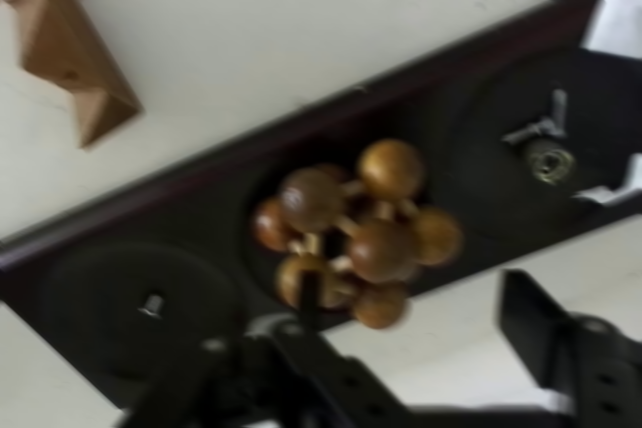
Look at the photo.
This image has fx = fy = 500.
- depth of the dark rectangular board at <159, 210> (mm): 204
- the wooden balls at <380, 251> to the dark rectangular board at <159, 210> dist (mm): 95
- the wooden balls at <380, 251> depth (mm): 169
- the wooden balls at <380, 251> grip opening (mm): 24
